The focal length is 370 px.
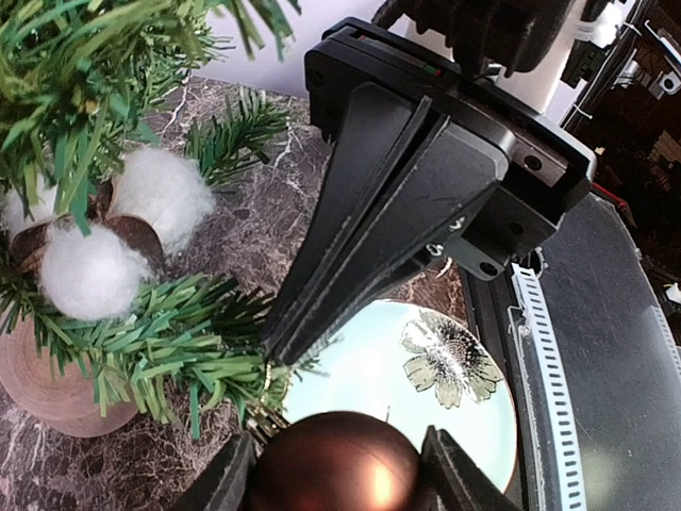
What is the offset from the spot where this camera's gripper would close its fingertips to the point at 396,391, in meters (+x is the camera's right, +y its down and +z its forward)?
(0.048, 0.050, 0.177)

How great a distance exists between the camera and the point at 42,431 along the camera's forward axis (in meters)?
0.177

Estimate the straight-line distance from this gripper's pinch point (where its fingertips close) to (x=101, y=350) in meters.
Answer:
0.079

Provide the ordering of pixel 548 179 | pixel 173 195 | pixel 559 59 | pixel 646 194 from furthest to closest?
pixel 646 194, pixel 173 195, pixel 548 179, pixel 559 59

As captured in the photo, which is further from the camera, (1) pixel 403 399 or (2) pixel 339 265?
(1) pixel 403 399

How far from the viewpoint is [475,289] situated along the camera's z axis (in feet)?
1.247

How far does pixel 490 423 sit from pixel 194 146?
293 millimetres

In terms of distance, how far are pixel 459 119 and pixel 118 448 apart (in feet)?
0.862

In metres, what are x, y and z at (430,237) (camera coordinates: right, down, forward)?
(0.025, -0.005, 0.089)

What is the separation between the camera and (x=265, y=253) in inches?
13.10

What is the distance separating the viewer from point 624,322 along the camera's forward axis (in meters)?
0.428

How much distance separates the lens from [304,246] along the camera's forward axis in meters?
0.092

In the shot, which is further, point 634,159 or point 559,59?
point 634,159

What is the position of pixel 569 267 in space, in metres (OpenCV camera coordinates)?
(0.353, 0.016, 0.464)

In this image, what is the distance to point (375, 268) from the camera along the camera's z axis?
89 mm

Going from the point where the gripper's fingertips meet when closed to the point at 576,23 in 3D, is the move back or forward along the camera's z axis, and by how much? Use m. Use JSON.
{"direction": "back", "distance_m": 0.033}

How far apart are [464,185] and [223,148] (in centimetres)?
11.7

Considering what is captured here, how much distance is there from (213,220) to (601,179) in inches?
147.51

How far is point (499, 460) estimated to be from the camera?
9.39 inches

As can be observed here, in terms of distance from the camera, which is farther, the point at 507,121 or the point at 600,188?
the point at 600,188

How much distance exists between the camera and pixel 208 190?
14.2 centimetres

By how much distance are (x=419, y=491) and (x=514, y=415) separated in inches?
9.58

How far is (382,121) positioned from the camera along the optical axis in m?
0.092

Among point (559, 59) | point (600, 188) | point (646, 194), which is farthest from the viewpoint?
point (646, 194)

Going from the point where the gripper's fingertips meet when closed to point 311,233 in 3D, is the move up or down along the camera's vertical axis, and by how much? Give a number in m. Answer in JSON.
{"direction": "up", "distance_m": 0.060}

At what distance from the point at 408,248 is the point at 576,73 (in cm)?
17.8

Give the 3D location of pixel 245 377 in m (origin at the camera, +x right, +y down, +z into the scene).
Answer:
(-0.024, 0.034, 0.097)
